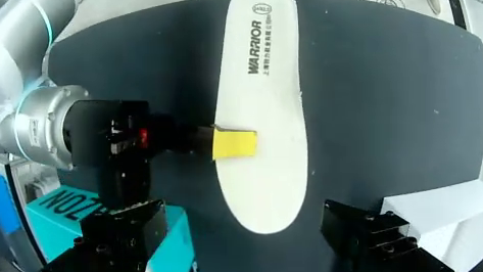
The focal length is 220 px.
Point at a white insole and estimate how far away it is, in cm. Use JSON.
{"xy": [262, 185], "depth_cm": 19.2}
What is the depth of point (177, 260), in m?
0.324
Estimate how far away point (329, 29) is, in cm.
31.7
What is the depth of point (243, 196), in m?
0.194
